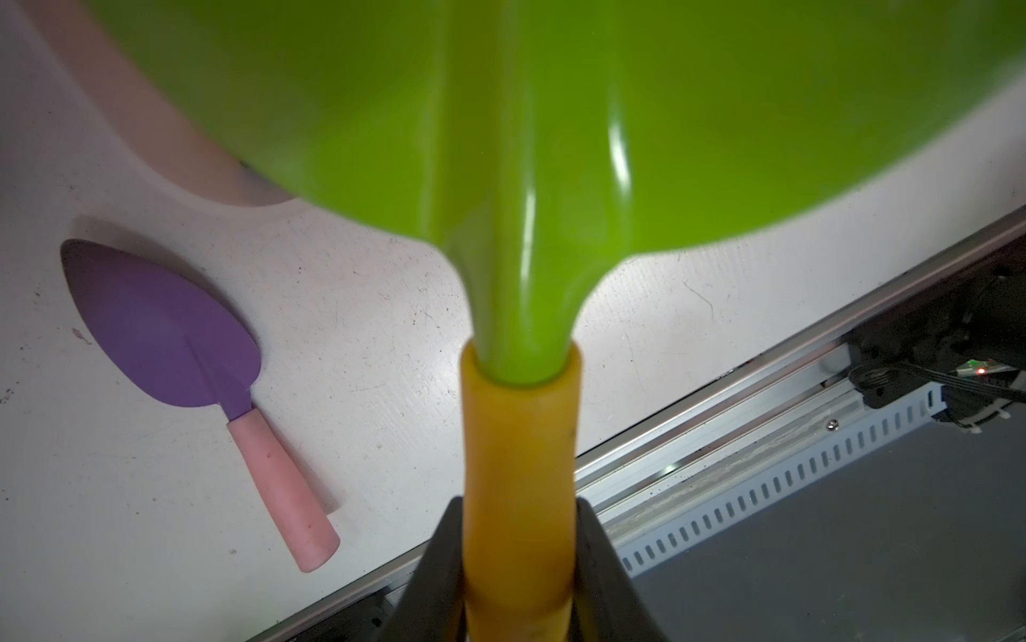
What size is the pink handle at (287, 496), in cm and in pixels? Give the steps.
Actual span: about 10.0 cm
Opposite edges: (243, 415), (324, 562)
Span in pixels = sqrt((324 - 243)^2 + (562 - 415)^2) = 168 px
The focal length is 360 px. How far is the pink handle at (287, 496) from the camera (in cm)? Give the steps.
Depth = focal length * actual span / span in pixels = 360 * 10.0 / 168 = 21.4 cm
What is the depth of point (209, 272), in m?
0.202
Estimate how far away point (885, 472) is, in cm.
31.5
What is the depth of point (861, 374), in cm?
26.9
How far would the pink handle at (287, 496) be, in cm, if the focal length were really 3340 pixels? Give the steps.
Depth = focal length * actual span / span in pixels = 3340 * 10.0 / 168 = 198.8 cm
